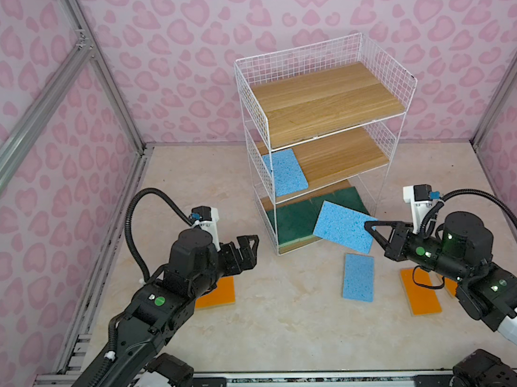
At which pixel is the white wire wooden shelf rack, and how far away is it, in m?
(317, 118), 0.700 m
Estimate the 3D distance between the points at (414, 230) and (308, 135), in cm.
26.1
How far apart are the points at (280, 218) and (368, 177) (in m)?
0.337
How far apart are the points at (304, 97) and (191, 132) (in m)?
0.616
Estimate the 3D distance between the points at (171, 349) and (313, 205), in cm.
51.7
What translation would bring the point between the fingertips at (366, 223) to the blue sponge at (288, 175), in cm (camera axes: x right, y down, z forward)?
-16.0, -9.8, 8.0
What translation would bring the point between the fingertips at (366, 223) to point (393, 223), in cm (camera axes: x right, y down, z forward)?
3.9, -0.8, -5.2
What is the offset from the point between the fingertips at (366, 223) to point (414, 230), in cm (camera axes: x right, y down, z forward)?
6.9, 0.0, -8.5
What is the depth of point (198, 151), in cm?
122.7
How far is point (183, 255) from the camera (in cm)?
55.8
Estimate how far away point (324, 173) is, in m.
0.821
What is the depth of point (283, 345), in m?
0.821
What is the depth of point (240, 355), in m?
0.813
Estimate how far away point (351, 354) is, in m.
0.807
